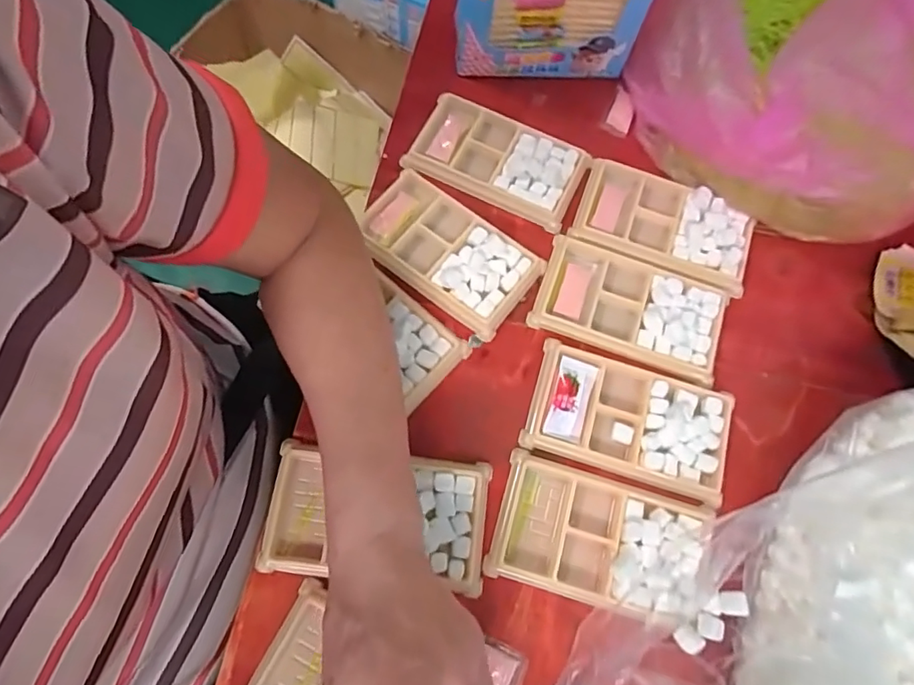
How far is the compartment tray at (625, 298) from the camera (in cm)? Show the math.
Endpoints: (542, 278), (718, 339)
True span ~ 13.7 cm
Apparent span = sqrt((718 - 542)**2 + (339 - 278)**2) = 186 px
Focal length ~ 530 px
Distance from the camera = focal length * true span / apparent span = 530 * 13.7 / 186 = 39.0 cm
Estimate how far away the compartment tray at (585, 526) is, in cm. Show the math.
Endpoints: (511, 451), (711, 517)
True span ~ 13.5 cm
Apparent span = sqrt((711 - 511)**2 + (517 - 451)**2) = 211 px
Distance from the camera = focal length * true span / apparent span = 530 * 13.5 / 211 = 33.9 cm
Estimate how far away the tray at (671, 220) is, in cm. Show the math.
Endpoints: (583, 190), (748, 253)
True span ~ 13.8 cm
Apparent span = sqrt((748 - 583)**2 + (253 - 190)**2) = 177 px
Distance from the camera = focal length * true span / apparent span = 530 * 13.8 / 177 = 41.3 cm
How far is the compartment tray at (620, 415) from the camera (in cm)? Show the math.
Endpoints: (534, 391), (726, 453)
True span ~ 13.8 cm
Apparent span = sqrt((726 - 534)**2 + (453 - 391)**2) = 202 px
Distance from the camera = focal length * true span / apparent span = 530 * 13.8 / 202 = 36.2 cm
